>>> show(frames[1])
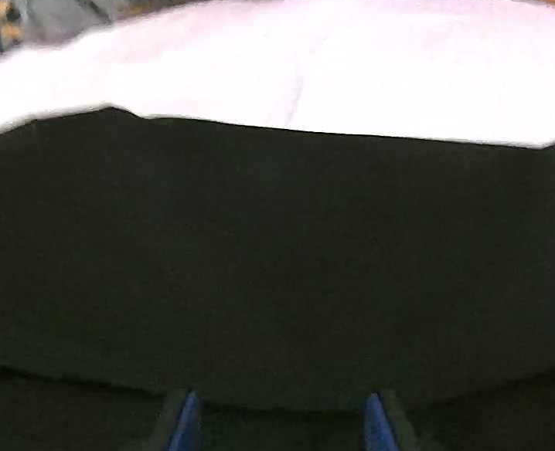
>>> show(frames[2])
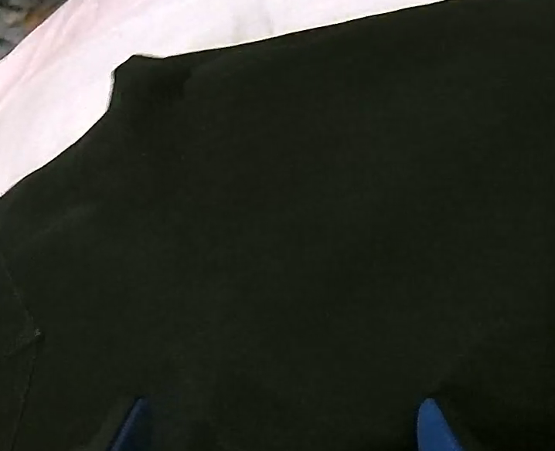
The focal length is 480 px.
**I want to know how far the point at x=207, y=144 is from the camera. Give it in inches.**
7.0 inches, roughly.

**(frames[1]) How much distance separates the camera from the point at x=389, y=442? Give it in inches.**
3.5 inches, roughly.

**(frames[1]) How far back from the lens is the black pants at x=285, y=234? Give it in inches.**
The depth is 8.5 inches.

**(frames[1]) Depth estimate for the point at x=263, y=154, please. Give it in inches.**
Roughly 9.9 inches from the viewpoint.

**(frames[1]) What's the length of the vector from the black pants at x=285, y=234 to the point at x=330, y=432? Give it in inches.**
Best guess: 3.6 inches.

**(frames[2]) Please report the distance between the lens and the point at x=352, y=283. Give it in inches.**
Roughly 5.4 inches from the viewpoint.

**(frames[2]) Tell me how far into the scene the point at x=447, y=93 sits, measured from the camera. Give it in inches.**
Estimated at 5.7 inches.

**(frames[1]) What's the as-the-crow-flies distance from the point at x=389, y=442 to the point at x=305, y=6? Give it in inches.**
That's roughly 14.8 inches.

